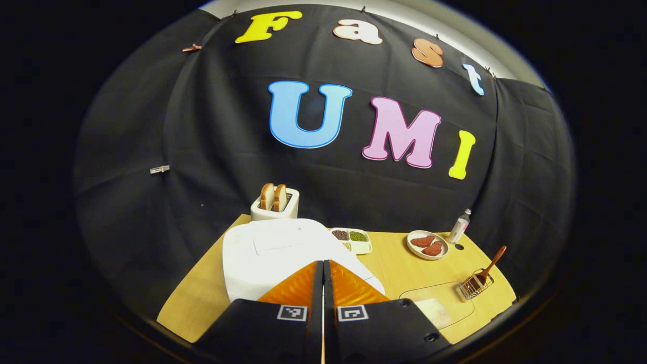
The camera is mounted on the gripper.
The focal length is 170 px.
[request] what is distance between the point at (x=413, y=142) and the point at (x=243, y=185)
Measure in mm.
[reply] 756
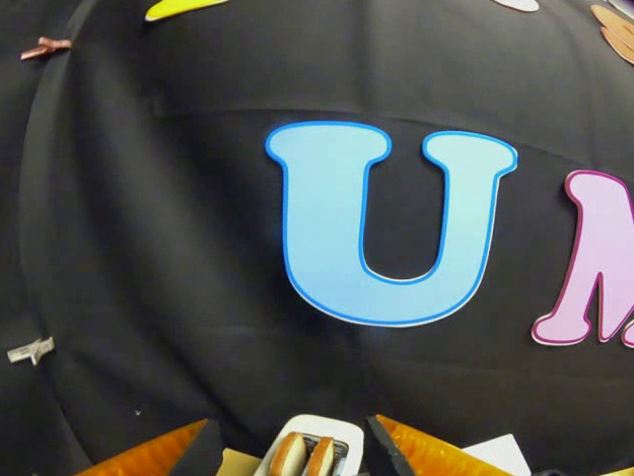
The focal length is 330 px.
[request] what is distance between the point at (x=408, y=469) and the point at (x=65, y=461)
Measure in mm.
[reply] 807
